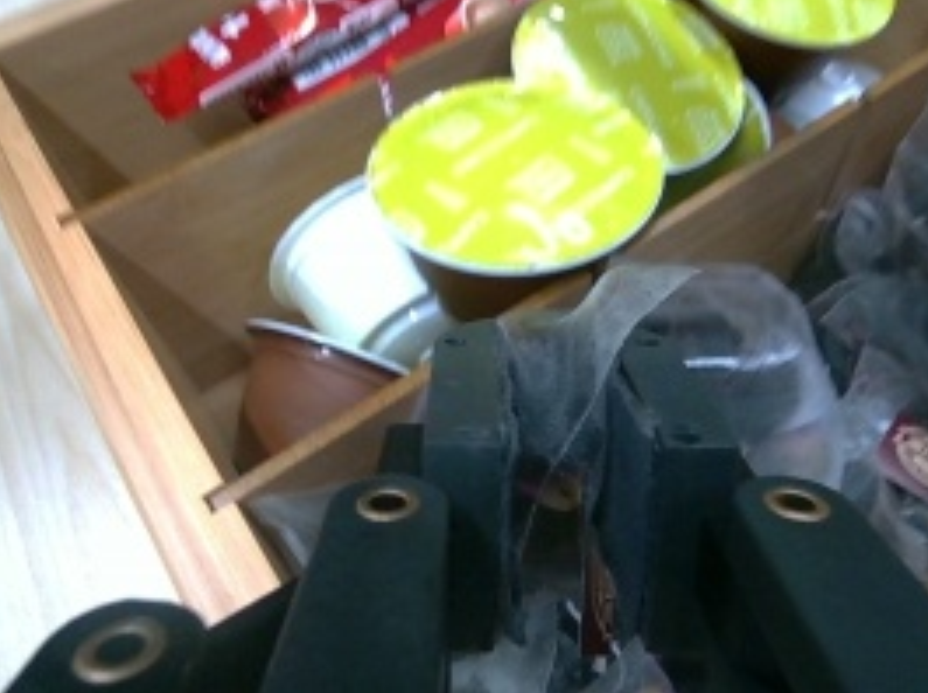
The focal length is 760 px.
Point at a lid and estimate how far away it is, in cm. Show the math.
Position in the image: (513, 169)
Edges: (369, 178), (660, 178)
Size in pixels = 660 - 369 = 291 px
Actual size ≈ 5.1 cm
Depth = focal length · actual size / size in pixels = 760 · 5.1 / 291 = 13.3 cm
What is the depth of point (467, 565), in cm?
7.6
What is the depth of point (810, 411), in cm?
12.8
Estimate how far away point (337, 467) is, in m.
0.12
